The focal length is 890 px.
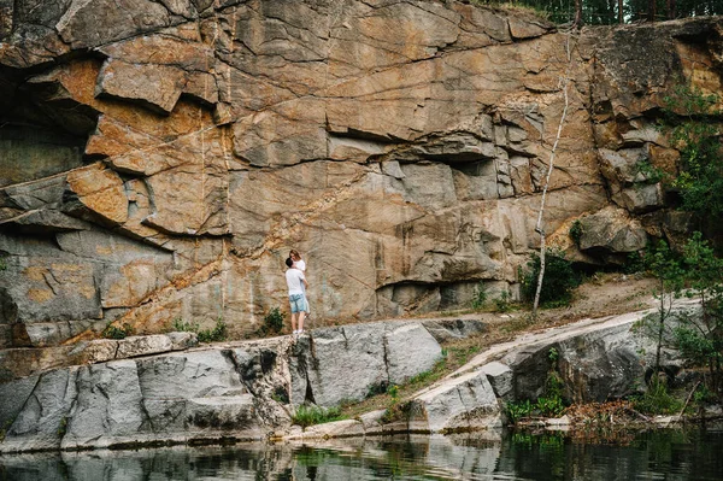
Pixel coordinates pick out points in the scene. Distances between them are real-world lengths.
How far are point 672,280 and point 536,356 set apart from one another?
11.8ft

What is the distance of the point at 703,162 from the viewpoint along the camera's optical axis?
28.3 m

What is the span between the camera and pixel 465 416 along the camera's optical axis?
65.5 ft

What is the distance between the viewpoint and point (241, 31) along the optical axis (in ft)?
87.1

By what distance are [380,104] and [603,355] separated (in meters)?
10.7

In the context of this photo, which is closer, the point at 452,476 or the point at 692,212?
the point at 452,476

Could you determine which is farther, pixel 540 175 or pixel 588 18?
pixel 588 18

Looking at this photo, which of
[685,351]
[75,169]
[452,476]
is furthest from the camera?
[75,169]

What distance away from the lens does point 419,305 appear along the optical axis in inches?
1082

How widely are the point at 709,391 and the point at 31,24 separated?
773 inches

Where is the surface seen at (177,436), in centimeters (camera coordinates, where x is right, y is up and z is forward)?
(-407, -435, 1980)

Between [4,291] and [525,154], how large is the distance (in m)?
16.3

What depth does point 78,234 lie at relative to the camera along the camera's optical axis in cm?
2444

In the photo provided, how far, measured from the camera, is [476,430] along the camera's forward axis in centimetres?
1986

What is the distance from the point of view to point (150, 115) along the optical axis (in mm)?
25359

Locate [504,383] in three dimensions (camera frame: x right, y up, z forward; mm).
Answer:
(3298, -3312, 20641)

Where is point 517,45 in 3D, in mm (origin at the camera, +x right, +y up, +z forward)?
(5143, 6434, 29453)

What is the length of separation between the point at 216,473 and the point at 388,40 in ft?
56.2

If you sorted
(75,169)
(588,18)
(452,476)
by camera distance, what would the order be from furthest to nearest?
(588,18), (75,169), (452,476)

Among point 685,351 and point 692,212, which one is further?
point 692,212

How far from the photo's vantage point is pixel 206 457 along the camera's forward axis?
16.9 metres

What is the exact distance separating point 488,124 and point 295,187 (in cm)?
676

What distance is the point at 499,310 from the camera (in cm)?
2647
